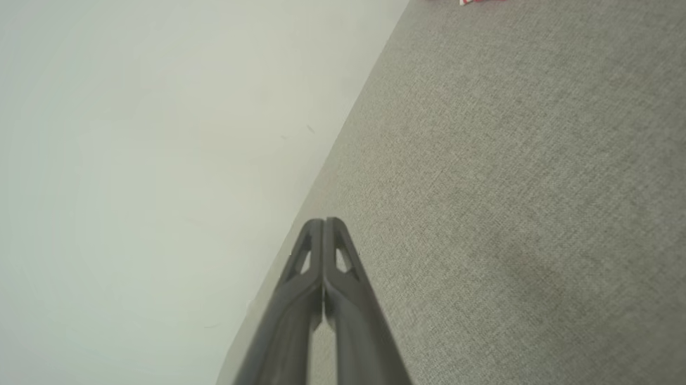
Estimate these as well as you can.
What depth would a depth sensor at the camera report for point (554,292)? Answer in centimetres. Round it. 14 cm
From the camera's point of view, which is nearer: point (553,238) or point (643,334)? point (643,334)
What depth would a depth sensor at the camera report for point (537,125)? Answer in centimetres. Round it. 18 cm
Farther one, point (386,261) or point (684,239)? point (386,261)
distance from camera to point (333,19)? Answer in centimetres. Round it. 56 cm
